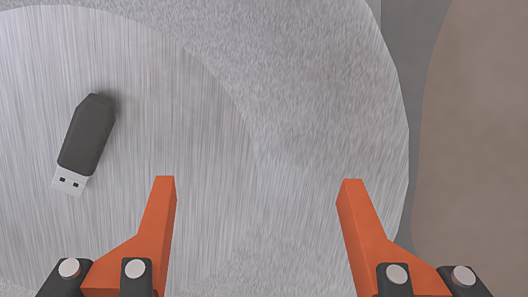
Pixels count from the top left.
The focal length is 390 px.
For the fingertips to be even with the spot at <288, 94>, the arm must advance 3 cm.
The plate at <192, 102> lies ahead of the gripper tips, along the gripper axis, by 4 cm.
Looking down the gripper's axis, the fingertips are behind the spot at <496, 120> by 4 cm.
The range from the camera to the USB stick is 14 cm.
